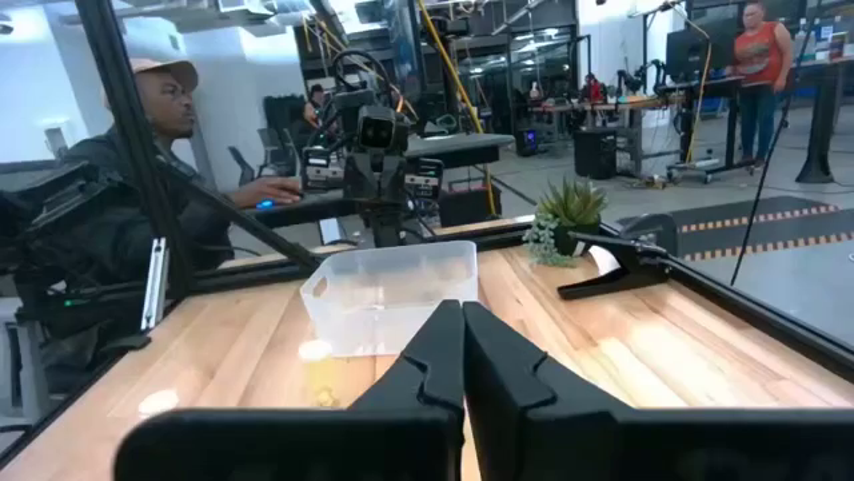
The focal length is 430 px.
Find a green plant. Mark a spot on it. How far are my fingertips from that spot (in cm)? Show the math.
Where the fingertips would meet: at (465, 316), depth ≈ 10.9 cm
Green plant: at (574, 202), depth ≈ 64.8 cm
Ahead = object depth - fingertip depth = 64.8 - 10.9 = 53.9 cm
Right of the fingertips ≈ 21.6 cm
Down from the fingertips ≈ -7.9 cm
Straight-line distance = √(ahead² + right² + down²) = √(53.9² + 21.6² + (-7.9)²) = 58.6 cm
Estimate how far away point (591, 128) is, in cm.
470.5
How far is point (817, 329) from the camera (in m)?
0.39
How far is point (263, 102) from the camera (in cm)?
436.6
